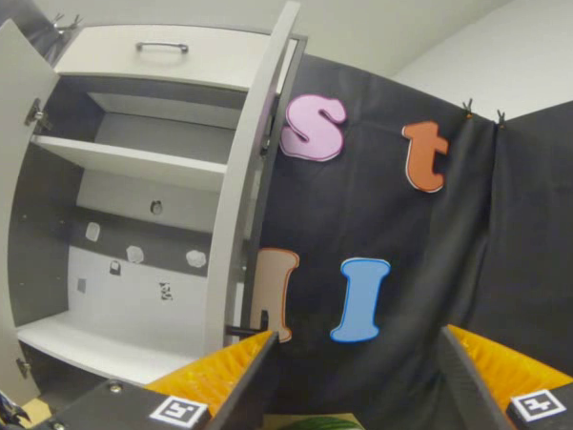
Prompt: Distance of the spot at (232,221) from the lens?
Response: Somewhere near 23.5 cm.

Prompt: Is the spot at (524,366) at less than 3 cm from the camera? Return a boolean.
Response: False

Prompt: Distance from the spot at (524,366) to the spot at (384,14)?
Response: Around 222.0 cm, point to point.

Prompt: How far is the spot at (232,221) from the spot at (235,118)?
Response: I get 51.4 cm.

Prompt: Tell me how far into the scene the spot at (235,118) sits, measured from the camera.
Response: Depth: 67.4 cm.

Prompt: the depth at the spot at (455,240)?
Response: Roughly 90.6 cm.

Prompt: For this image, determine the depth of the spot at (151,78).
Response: Maybe 47.7 cm.

